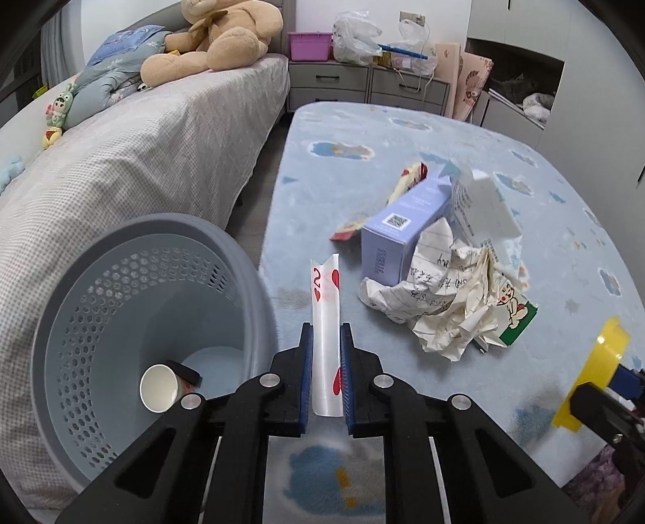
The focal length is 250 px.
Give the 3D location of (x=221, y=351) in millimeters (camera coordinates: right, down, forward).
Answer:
(-166, 145, 370)

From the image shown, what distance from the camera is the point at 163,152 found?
364 millimetres

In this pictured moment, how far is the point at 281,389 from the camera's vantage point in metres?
0.074

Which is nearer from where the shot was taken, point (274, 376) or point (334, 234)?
point (274, 376)

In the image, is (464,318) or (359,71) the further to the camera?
(359,71)

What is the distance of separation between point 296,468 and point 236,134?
0.794 meters

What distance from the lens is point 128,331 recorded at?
0.820ft

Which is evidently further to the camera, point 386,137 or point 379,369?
point 386,137

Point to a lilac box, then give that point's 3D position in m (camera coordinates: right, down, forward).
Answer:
(405, 225), at (0.052, -0.023, 0.152)

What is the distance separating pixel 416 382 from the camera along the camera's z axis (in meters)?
0.138

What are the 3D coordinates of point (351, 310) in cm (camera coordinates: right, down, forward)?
(2.0, 3.4, 17.0)

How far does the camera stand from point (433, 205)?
0.171 m

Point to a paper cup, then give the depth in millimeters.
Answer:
(158,387), 259 millimeters

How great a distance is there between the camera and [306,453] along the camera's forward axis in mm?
110

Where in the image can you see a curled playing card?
[326,319]

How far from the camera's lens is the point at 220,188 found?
62.5cm

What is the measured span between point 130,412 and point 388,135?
57.3cm

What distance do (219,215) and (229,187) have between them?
0.102 meters

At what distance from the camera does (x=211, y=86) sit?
0.501 m

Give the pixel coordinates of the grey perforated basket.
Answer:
(99, 323)

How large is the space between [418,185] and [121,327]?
373 mm

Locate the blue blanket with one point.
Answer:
(405, 160)
